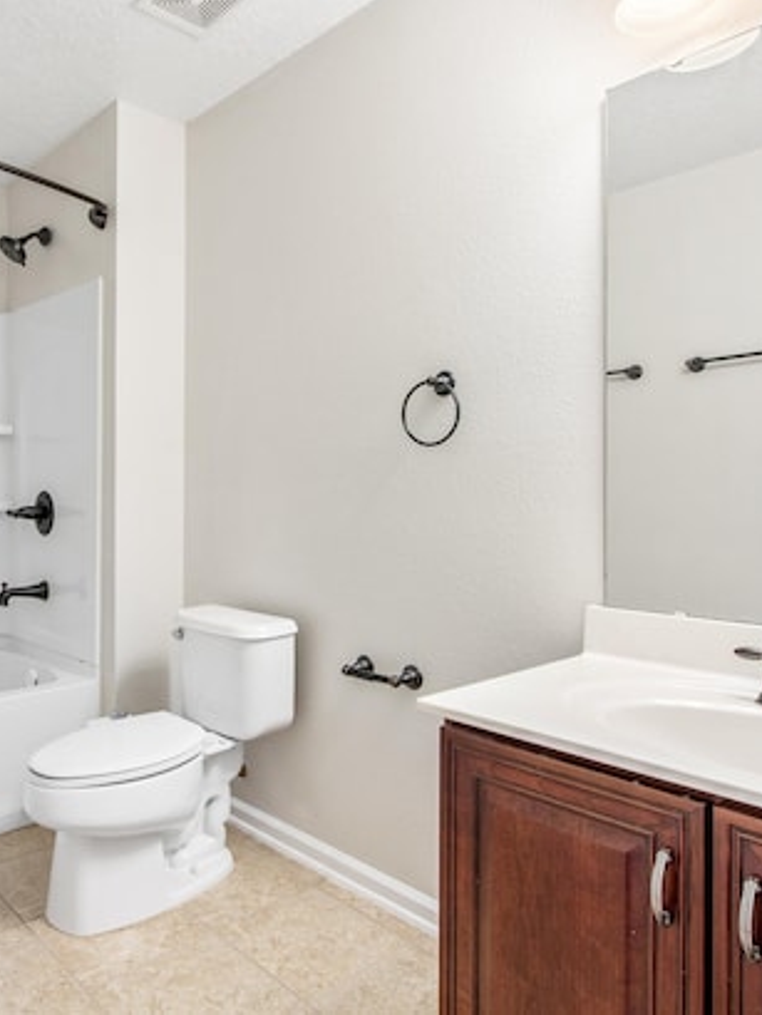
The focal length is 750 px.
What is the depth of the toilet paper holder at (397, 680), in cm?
202.1
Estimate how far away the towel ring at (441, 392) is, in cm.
188.5
